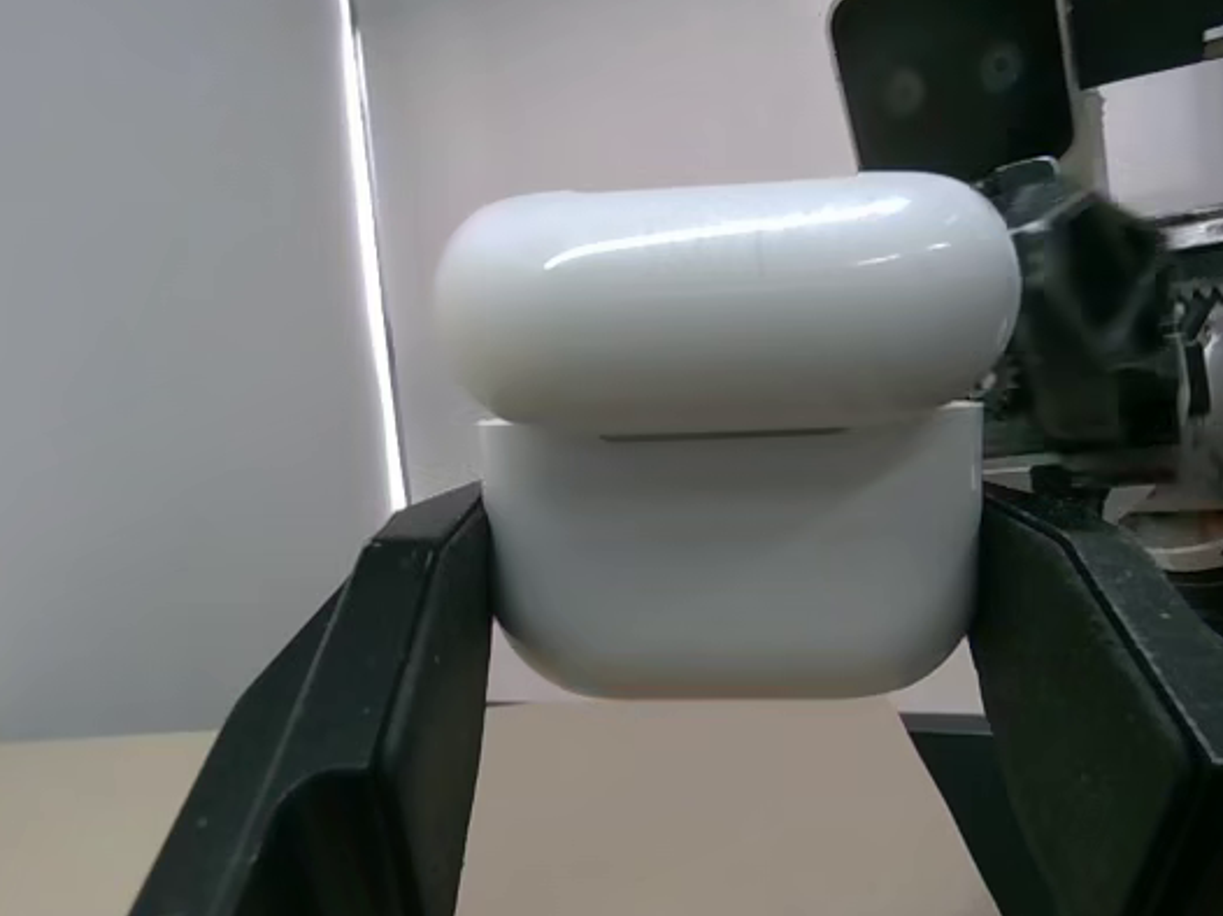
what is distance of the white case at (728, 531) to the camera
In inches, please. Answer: Around 3.4 inches.
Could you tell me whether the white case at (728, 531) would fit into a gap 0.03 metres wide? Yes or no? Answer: No.
